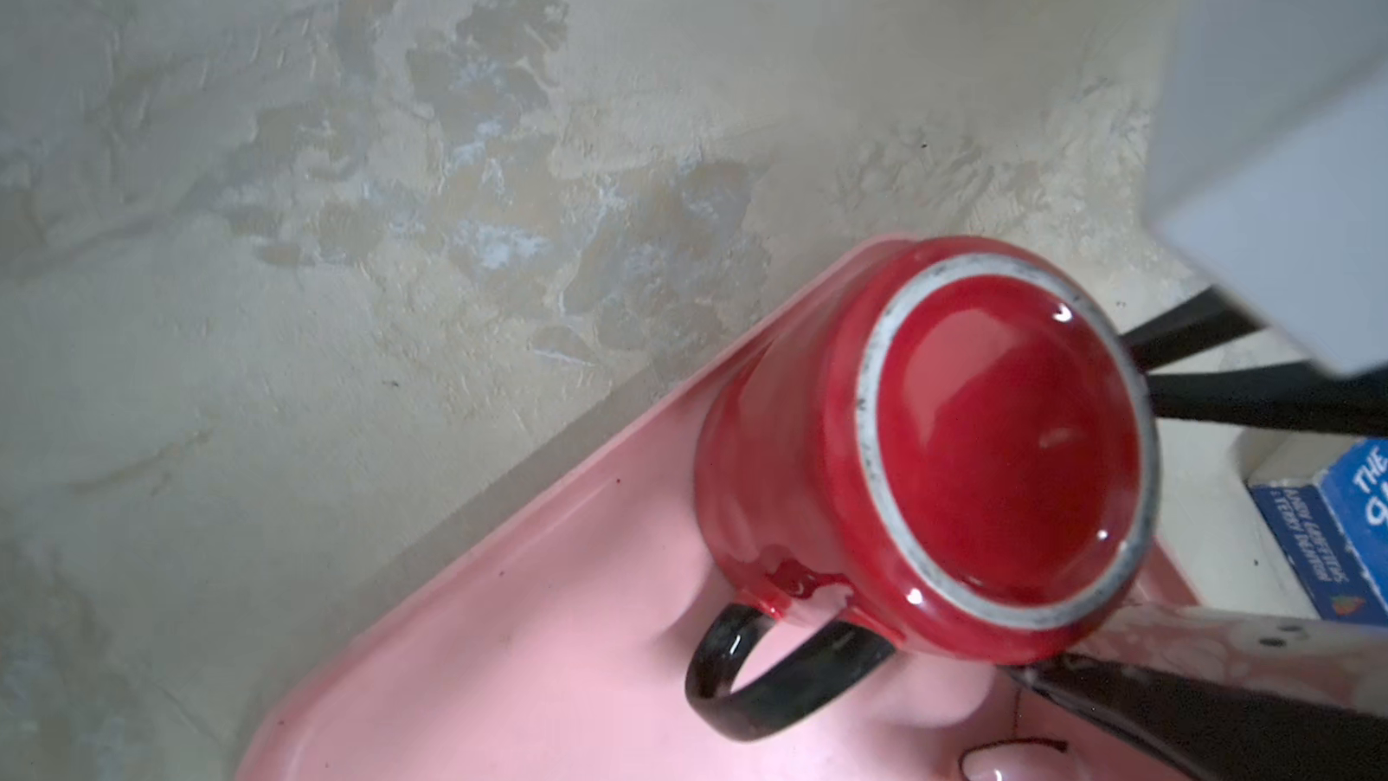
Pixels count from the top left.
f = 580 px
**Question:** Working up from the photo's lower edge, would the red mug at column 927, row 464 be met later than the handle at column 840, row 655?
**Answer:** yes

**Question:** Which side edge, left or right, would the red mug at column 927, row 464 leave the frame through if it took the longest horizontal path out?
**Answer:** left

